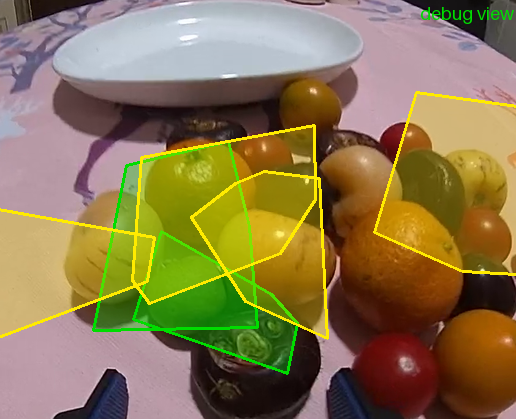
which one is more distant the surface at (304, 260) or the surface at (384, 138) the surface at (384, 138)
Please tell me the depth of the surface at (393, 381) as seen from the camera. about 9.6 centimeters
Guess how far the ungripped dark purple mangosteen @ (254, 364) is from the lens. about 10.2 centimeters
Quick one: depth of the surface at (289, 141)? about 22.4 centimeters
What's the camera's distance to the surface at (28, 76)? about 32.8 centimeters
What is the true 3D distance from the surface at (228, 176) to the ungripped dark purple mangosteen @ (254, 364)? about 7.5 centimeters
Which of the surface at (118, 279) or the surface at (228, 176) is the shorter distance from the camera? the surface at (118, 279)
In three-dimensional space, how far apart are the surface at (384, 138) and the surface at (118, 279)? about 16.1 centimeters
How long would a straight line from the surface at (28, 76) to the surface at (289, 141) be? about 29.5 centimeters
